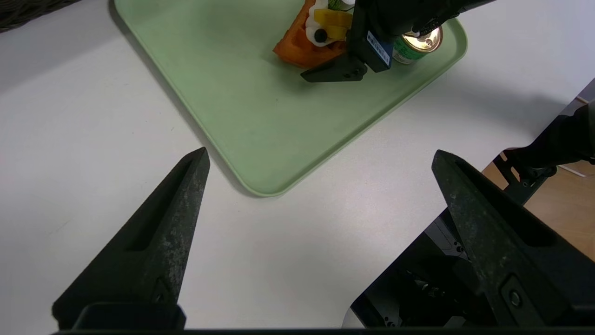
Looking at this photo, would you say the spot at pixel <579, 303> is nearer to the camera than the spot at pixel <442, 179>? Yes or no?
yes

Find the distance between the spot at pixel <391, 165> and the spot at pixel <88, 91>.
33.3 centimeters

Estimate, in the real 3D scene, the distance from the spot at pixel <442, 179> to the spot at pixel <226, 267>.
23.7 centimeters

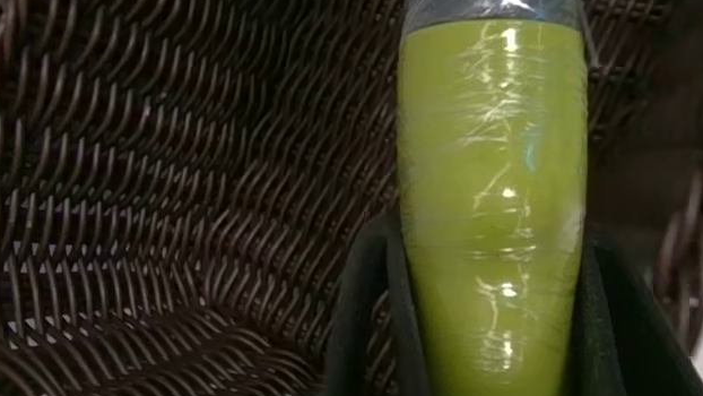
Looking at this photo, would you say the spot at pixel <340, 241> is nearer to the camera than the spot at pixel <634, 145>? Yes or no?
no

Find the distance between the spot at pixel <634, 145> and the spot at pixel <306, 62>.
12.9 centimeters

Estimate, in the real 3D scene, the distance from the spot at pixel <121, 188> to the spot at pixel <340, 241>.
7.6 centimeters

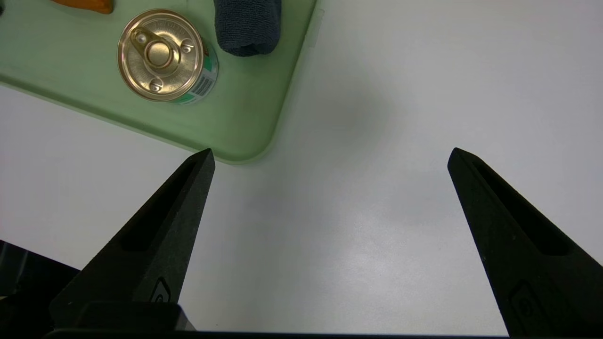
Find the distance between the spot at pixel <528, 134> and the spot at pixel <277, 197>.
20.5 centimeters

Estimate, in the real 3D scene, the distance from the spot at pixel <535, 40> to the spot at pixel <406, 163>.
13.4 centimeters

